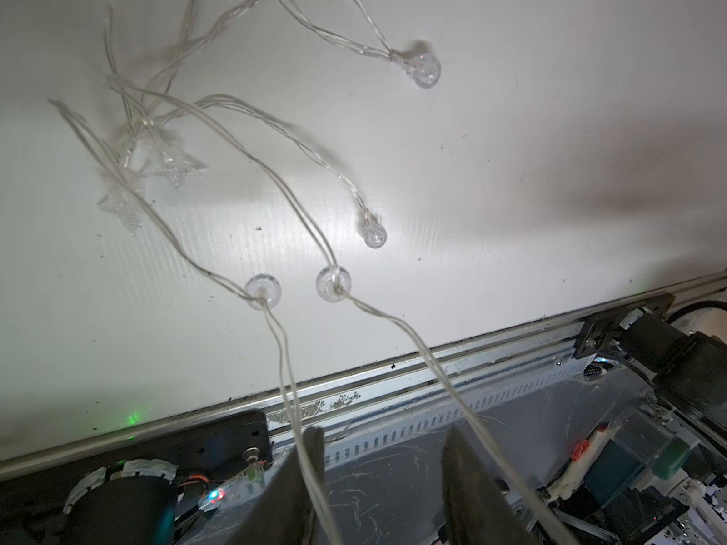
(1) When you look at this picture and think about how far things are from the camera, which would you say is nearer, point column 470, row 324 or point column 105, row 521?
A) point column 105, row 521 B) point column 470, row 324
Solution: A
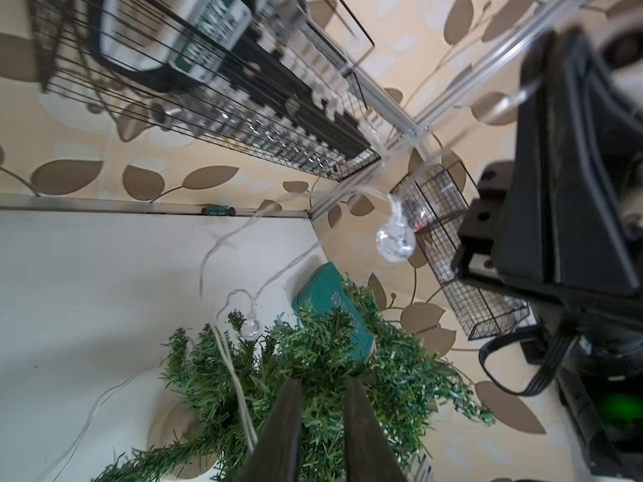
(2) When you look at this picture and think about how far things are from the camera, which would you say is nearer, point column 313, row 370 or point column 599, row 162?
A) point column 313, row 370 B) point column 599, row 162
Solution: B
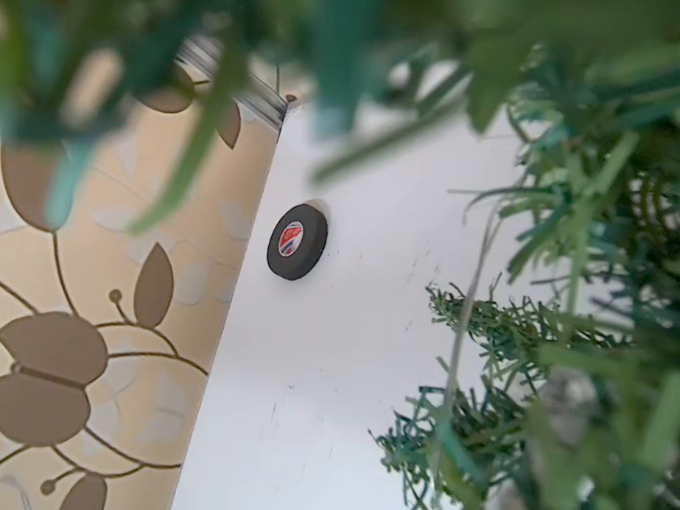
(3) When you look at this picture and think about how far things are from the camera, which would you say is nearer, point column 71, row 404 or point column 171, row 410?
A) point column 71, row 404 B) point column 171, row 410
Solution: A
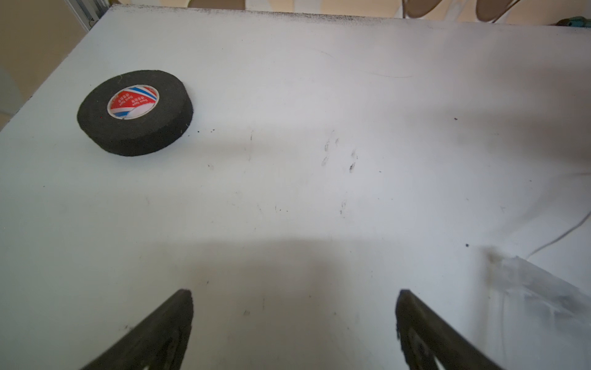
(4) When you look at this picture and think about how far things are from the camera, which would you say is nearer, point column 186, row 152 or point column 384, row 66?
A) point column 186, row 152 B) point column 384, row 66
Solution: A
